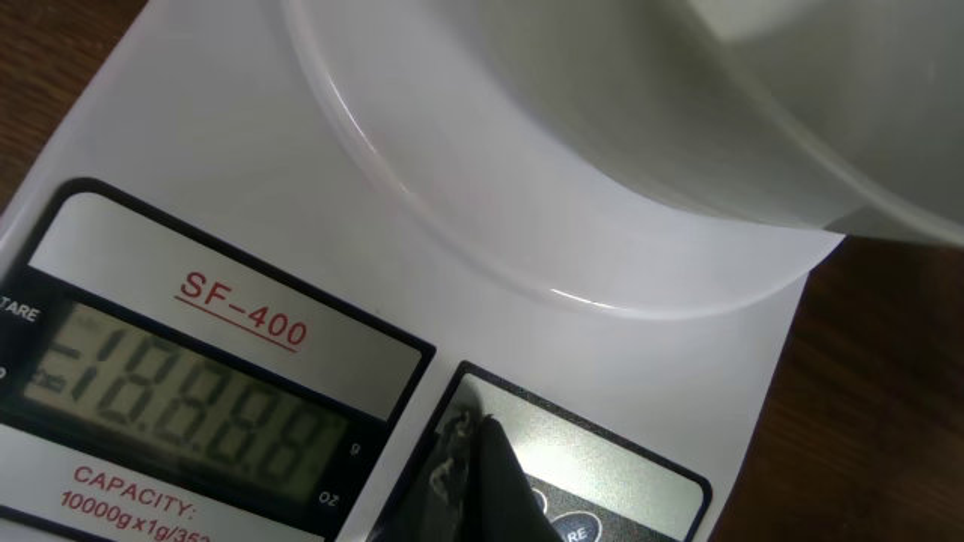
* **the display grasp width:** 2 cm
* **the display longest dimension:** 5 cm
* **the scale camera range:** 9 cm
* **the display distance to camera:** 8 cm
